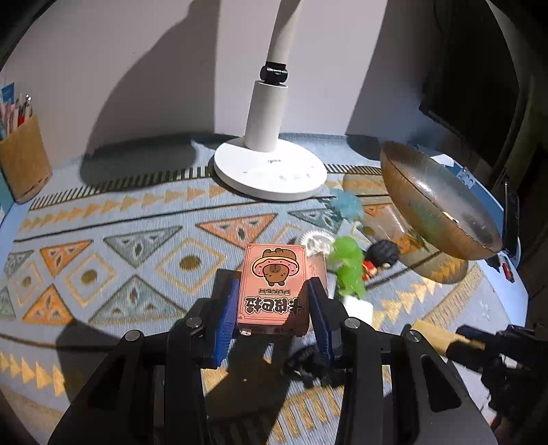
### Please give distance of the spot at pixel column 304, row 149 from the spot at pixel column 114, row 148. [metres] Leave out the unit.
0.319

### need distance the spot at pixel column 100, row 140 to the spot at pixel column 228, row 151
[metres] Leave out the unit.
0.230

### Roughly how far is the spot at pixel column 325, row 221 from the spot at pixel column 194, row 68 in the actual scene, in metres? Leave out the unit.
0.286

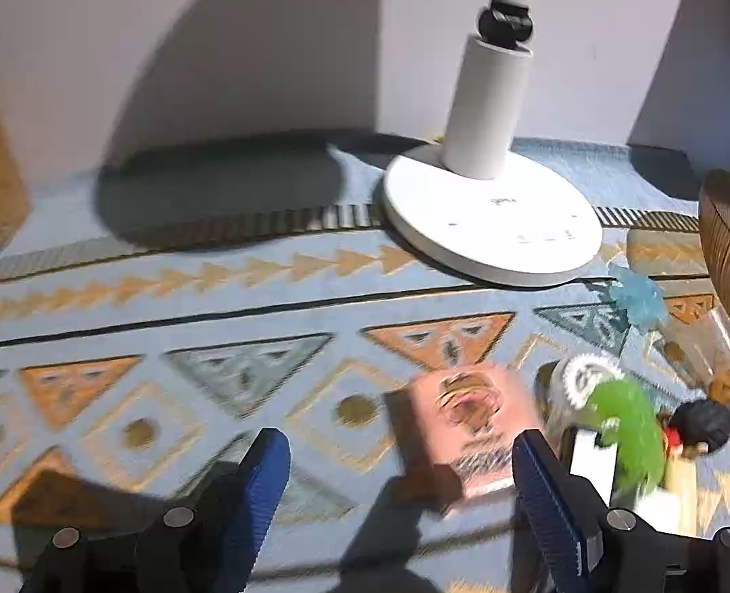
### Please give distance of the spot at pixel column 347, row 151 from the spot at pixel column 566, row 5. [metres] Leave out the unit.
0.229

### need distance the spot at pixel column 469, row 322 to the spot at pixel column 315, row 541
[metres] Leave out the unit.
0.133

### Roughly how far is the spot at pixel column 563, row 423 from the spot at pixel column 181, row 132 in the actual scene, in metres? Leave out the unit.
0.335

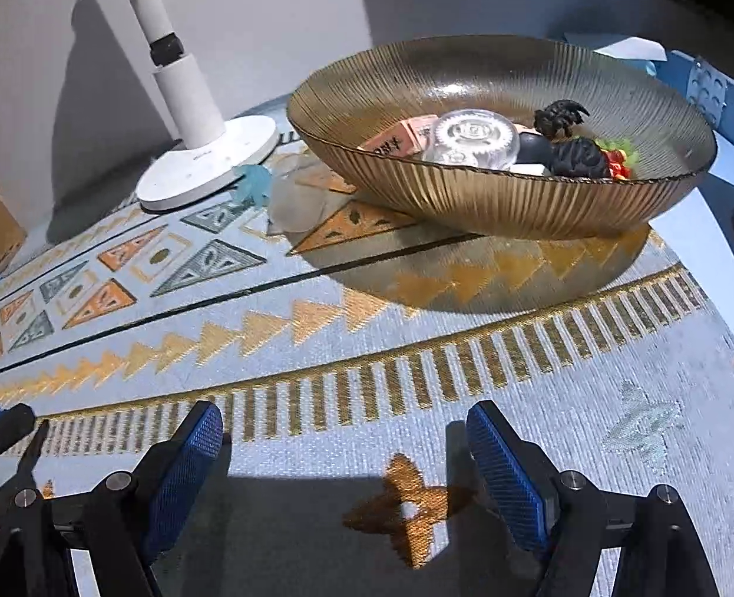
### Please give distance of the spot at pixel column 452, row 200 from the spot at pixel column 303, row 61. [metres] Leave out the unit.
0.342

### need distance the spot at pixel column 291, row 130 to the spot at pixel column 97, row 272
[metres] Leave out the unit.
0.234

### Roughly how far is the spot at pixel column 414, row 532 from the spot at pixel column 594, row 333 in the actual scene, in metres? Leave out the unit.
0.113

